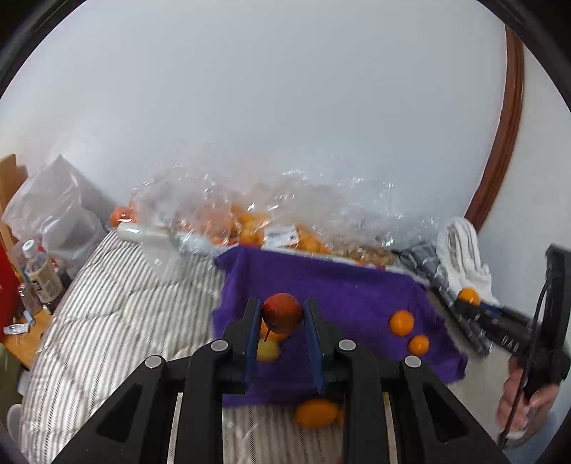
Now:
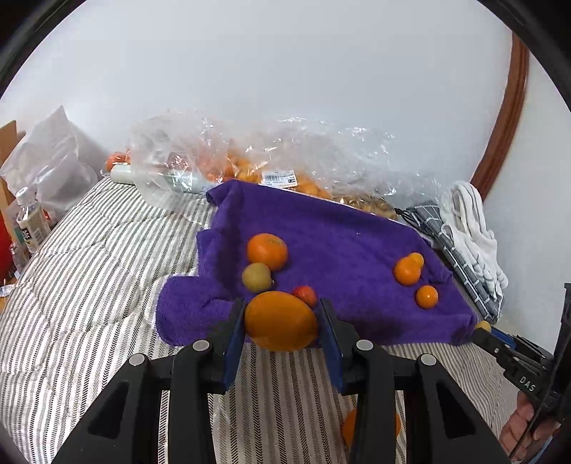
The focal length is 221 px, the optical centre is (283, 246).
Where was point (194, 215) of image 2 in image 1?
[203, 282]
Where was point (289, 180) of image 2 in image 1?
[291, 237]
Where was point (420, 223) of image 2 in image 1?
[417, 265]
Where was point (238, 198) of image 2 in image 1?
[245, 265]
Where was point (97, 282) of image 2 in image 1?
[123, 354]
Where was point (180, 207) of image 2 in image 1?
[189, 272]
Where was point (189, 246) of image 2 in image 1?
[202, 318]
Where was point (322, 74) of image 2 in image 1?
[321, 122]
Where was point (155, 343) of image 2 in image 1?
hidden
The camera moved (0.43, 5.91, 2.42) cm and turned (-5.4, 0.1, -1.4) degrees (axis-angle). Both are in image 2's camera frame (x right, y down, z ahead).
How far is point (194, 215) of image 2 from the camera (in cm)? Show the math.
Same point in image 1: (203, 282)
Lens distortion: too large to triangulate
Estimated depth ≈ 26.9 cm
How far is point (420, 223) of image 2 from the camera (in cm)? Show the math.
Same point in image 1: (417, 265)
Lens distortion: too large to triangulate
Estimated depth ≈ 42.4 cm
